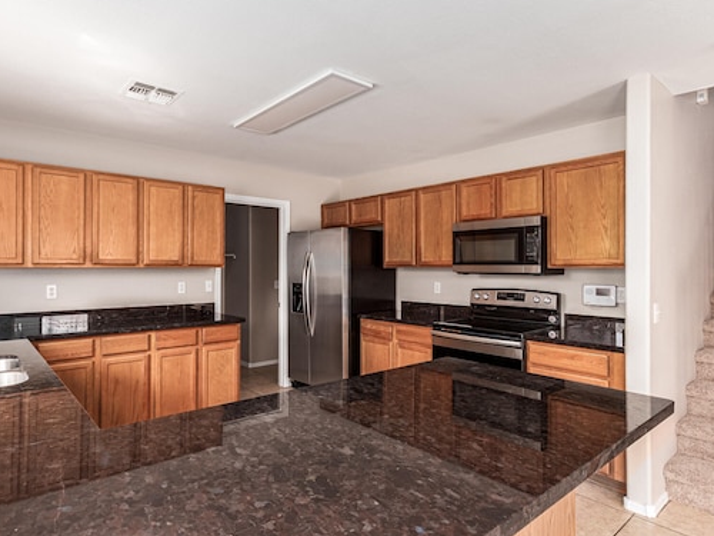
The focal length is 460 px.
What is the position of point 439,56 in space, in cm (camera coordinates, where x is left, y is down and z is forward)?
(-41, -108, 237)

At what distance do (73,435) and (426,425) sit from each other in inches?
34.1

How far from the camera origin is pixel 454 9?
195cm

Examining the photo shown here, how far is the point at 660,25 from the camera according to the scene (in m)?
2.11

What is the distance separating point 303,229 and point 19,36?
3.37 meters

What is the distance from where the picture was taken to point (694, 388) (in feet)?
10.3

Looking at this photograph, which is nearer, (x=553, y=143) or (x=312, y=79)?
(x=312, y=79)

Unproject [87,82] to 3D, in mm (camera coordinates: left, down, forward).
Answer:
(1544, -1063, 2582)

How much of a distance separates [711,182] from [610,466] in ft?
7.42

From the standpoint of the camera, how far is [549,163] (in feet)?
12.1

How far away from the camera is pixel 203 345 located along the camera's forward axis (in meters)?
3.66

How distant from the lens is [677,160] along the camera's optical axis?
2.91 metres

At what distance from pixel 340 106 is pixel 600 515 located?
9.46 ft

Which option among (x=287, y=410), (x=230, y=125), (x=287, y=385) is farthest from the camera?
(x=287, y=385)

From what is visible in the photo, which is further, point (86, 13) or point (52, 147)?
point (52, 147)

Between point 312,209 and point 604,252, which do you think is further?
point 312,209

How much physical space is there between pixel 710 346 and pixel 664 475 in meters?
1.21

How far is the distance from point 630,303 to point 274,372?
420 centimetres

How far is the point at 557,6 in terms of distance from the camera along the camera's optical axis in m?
1.94

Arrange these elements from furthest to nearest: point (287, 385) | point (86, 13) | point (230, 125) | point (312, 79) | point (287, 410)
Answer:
point (287, 385) > point (230, 125) > point (312, 79) > point (86, 13) > point (287, 410)

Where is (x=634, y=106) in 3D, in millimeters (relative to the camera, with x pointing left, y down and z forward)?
(-1548, -902, 2650)

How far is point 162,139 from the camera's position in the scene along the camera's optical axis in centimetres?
380

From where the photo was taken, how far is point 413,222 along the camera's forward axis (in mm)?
4334
